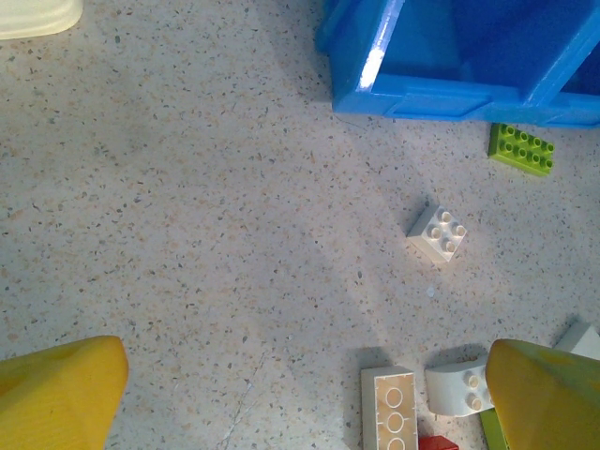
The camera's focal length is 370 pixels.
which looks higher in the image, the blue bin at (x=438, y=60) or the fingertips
The blue bin at (x=438, y=60).
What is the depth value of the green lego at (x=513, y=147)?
32.0 centimetres.
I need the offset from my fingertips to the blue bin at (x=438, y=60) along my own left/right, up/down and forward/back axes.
11.5 centimetres to the right; 5.7 centimetres up; 28.3 centimetres forward.
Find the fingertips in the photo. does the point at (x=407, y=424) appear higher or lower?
Lower.
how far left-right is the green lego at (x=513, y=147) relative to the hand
18.3 centimetres to the right.
